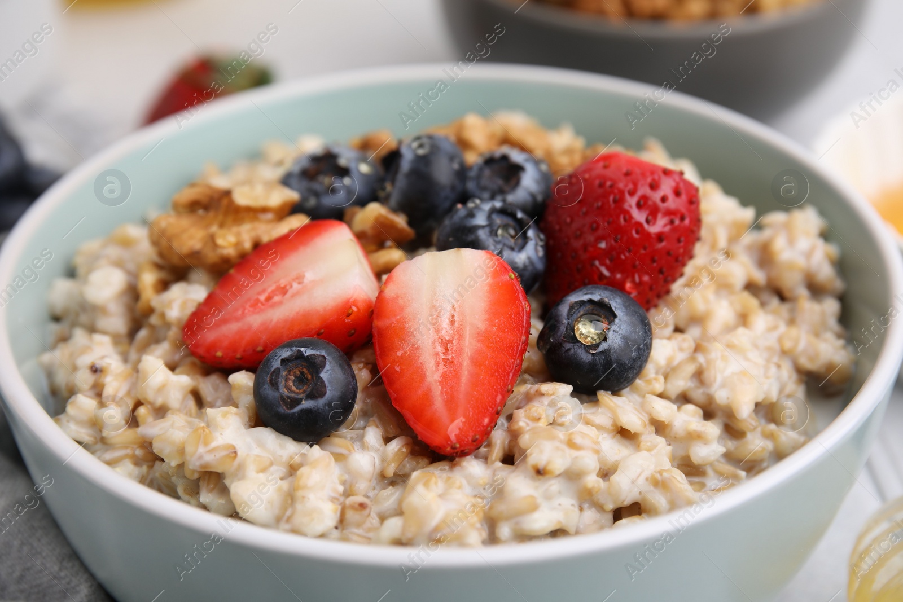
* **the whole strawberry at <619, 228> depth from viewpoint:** 194 millimeters
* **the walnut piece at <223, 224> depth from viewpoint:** 211 millimeters
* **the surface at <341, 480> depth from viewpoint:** 176 millimeters
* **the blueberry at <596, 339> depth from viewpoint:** 184 millimeters
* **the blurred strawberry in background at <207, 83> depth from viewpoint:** 316 millimeters
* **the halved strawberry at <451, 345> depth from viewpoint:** 178 millimeters
